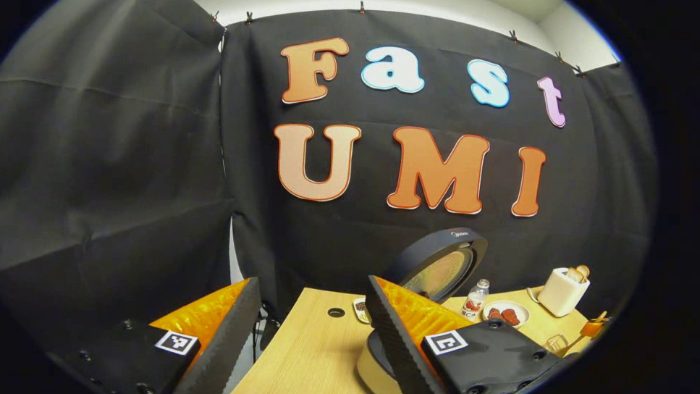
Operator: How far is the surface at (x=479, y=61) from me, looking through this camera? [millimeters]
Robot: 695 mm
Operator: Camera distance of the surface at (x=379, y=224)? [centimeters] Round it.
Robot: 85 cm
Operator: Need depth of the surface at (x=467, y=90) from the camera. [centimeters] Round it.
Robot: 73 cm
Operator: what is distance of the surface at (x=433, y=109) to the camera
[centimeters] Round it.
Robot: 76 cm
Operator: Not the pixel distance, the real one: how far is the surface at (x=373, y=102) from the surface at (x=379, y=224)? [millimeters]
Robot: 505 mm
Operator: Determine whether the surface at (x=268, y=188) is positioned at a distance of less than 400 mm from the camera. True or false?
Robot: False
